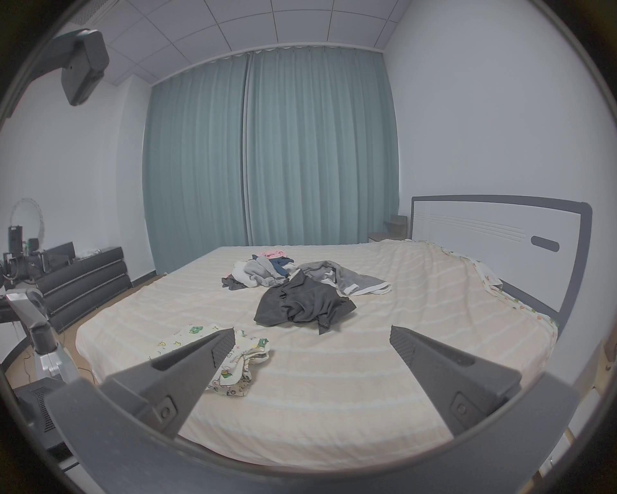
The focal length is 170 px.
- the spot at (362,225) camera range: 184 cm.
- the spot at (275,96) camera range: 145 cm.
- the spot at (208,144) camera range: 156 cm.
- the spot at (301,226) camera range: 180 cm.
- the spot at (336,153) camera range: 162 cm.
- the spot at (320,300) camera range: 47 cm.
